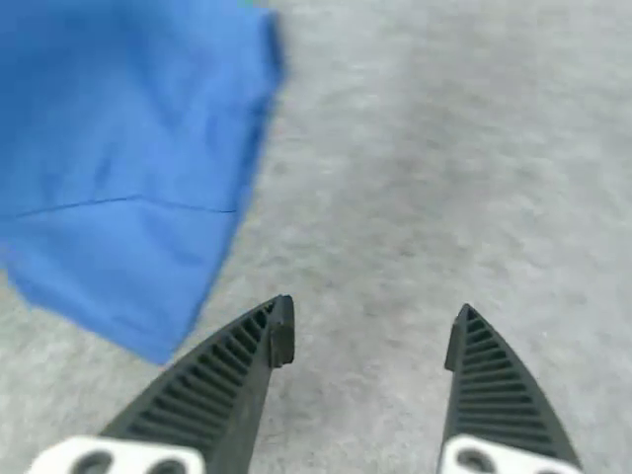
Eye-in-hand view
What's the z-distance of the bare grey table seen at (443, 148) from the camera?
12.2 in

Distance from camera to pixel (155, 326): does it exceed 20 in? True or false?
False

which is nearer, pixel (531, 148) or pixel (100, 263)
Pixel (100, 263)

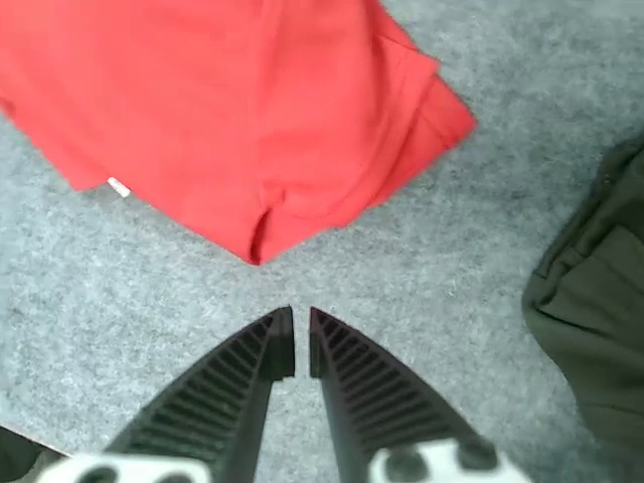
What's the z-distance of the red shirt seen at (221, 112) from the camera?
8.2 in

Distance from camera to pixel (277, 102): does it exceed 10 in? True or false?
False

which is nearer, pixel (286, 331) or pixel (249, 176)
Pixel (286, 331)

